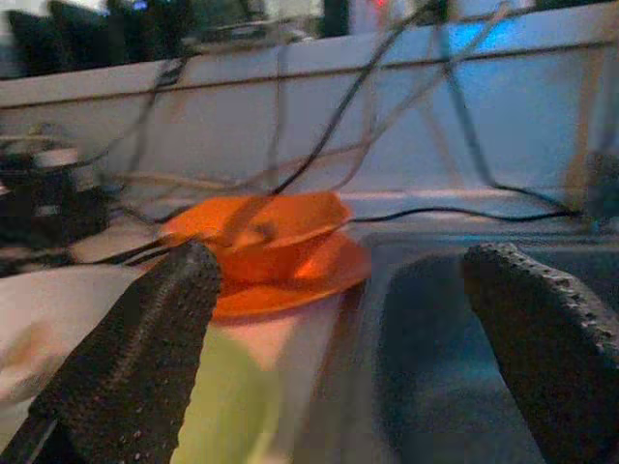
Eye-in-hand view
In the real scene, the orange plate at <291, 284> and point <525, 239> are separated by 10.4 inches, point to point.
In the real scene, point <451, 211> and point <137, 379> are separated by 19.0 inches, point to point.
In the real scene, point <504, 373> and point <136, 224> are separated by 23.3 inches, point to point.
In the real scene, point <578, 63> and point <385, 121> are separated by 8.3 inches, point to point.
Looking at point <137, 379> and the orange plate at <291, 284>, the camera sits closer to point <137, 379>.
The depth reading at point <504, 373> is 3.3 inches.
